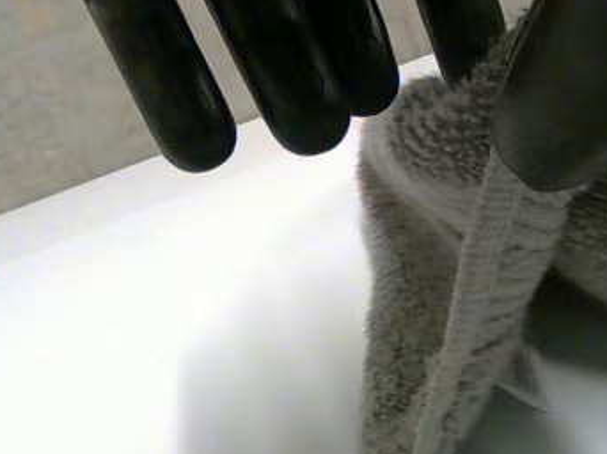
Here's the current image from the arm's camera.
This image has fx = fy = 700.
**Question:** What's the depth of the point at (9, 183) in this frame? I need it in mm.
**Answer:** 639 mm

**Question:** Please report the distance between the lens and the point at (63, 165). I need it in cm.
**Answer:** 64.0 cm

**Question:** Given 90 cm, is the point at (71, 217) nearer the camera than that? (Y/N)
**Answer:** Y

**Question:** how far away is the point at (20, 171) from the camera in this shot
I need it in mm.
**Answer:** 637 mm

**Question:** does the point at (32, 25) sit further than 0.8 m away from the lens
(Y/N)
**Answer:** N

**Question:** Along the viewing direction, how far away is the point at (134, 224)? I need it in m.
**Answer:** 0.502 m

